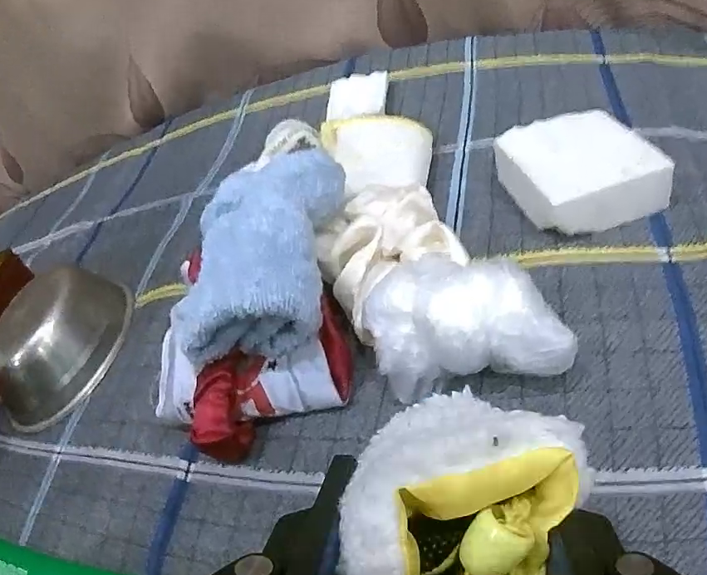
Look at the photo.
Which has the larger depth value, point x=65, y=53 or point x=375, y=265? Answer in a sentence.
Of point x=65, y=53 and point x=375, y=265, the one with the larger depth is point x=65, y=53.
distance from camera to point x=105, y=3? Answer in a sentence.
The camera depth at point x=105, y=3 is 421 millimetres.
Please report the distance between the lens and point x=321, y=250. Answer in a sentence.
Point x=321, y=250 is at a depth of 225 millimetres.
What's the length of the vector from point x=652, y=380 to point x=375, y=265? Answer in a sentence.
The Euclidean distance from point x=652, y=380 to point x=375, y=265 measures 120 millimetres.
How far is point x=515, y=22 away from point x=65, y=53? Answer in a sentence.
The Euclidean distance from point x=515, y=22 to point x=65, y=53 measures 469 millimetres.
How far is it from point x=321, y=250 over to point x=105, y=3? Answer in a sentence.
Measured point to point, point x=321, y=250 and point x=105, y=3 are 420 millimetres apart.
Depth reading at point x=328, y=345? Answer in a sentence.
Measured from the camera, point x=328, y=345 is 209 millimetres away.
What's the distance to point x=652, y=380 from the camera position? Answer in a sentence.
The distance between the lens and point x=652, y=380 is 162 millimetres.
